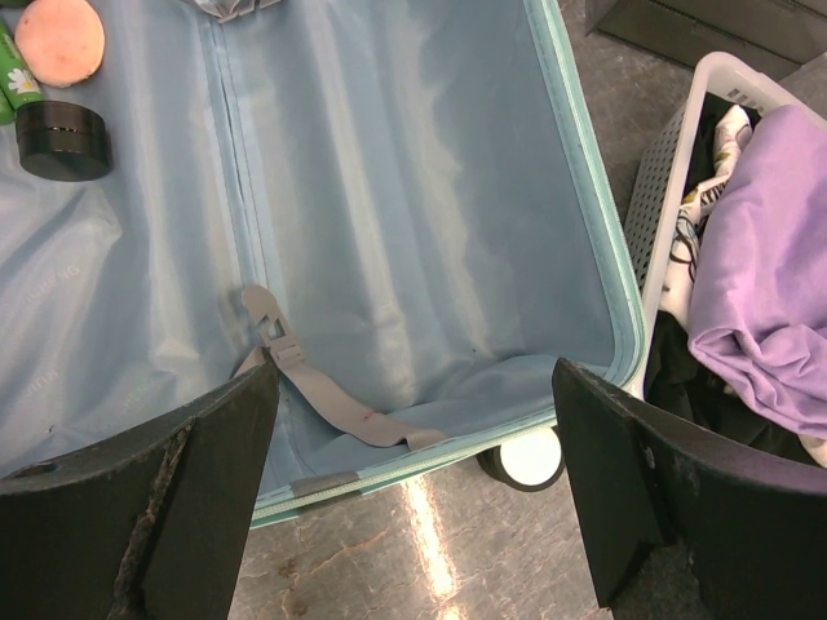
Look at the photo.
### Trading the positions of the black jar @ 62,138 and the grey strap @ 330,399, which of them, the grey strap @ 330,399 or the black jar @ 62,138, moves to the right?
The black jar.

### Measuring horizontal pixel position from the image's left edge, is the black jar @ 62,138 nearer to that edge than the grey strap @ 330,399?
Yes.

